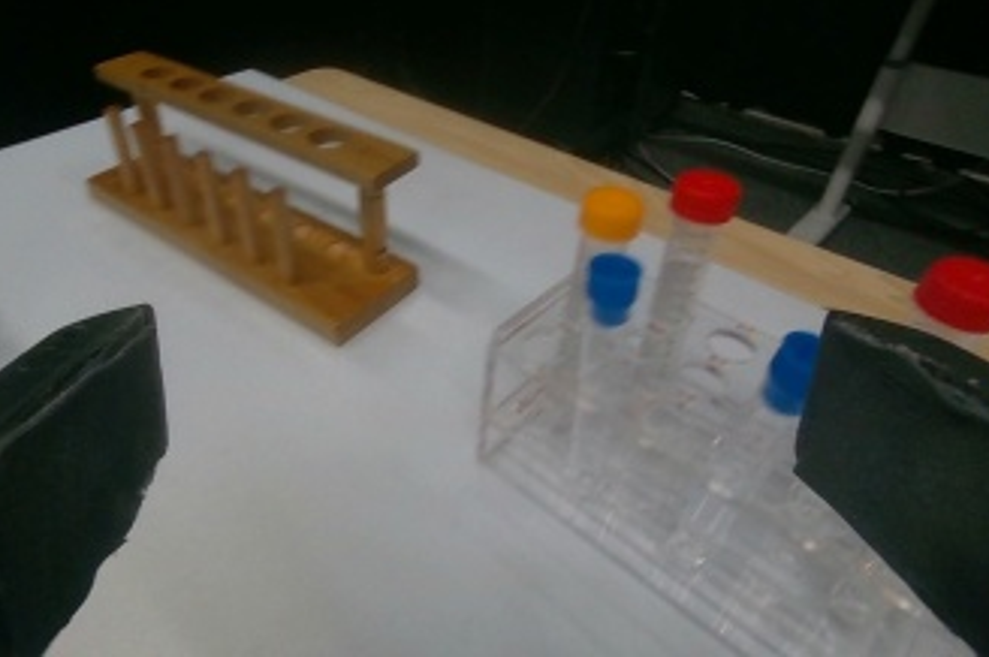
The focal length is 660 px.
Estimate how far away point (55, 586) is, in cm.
6.4
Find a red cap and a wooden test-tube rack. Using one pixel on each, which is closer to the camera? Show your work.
Red cap: at (969, 293), depth: about 17.4 cm
Wooden test-tube rack: at (321, 272), depth: about 36.5 cm
Depths: 17.4 < 36.5
Closer: red cap
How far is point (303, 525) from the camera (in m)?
0.259
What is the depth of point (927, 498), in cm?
7.1
